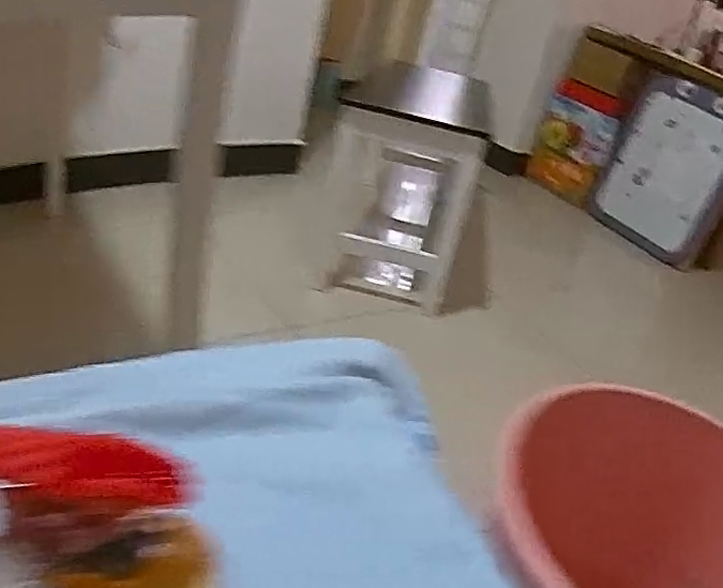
What depth would a depth sensor at the camera report for the spot at pixel (327, 70)? Reply in plain English.
I'd estimate 3.25m.
Hey, which is nearer the camera, the spot at pixel (448, 213) or the spot at pixel (69, 540)? Reply in plain English.
I'd say the spot at pixel (69, 540).
How far away does the spot at pixel (551, 199) sit from the point where this was shot? Reply in plain English.
About 2.64m from the camera.
For my depth test, please say which of the spot at pixel (541, 534) and the spot at pixel (38, 66) is the farther object. Reply in plain English.
The spot at pixel (38, 66) is farther.
In this picture, how far from the camera is the spot at pixel (412, 42)? Reply in plain English.
I'd estimate 3.41m.
